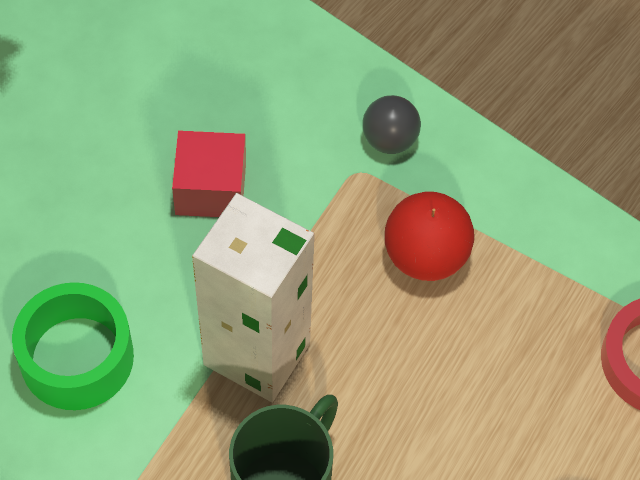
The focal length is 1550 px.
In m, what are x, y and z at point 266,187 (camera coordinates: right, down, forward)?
(-0.049, -0.048, 1.426)

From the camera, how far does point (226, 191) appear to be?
4.489 feet

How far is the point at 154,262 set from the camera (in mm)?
1386

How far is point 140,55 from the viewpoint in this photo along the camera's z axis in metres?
1.493

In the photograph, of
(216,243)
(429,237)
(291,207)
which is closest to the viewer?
(216,243)

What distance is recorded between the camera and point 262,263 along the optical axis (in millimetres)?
1158

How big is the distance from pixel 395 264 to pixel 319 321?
0.274ft

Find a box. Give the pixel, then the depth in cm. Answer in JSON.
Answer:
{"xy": [254, 296], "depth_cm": 115.9}

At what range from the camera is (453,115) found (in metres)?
1.469

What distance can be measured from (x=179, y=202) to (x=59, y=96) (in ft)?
0.583

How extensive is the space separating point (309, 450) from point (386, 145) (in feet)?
0.998

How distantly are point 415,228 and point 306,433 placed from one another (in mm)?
208

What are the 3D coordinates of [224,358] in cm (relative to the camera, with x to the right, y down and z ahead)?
(-8.0, 9.9, 129.7)

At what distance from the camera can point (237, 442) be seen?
121.2 centimetres

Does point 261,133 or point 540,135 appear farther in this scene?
point 540,135

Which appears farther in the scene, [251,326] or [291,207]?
[291,207]

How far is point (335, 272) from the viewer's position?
1.384m

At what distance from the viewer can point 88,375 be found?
1280 millimetres
